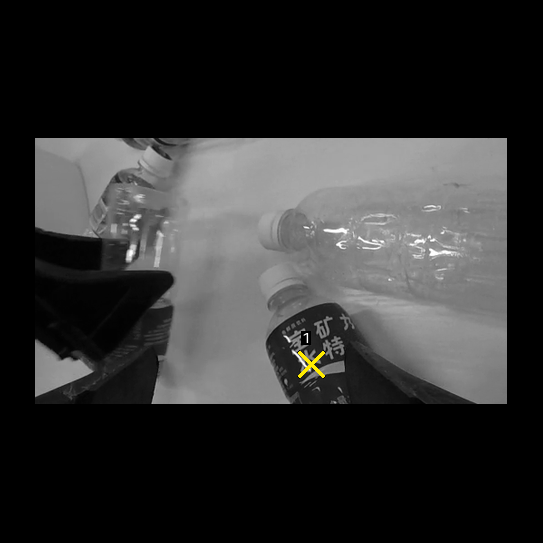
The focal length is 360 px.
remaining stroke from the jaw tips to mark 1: 0.027 meters
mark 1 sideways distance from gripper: 0.034 meters to the right
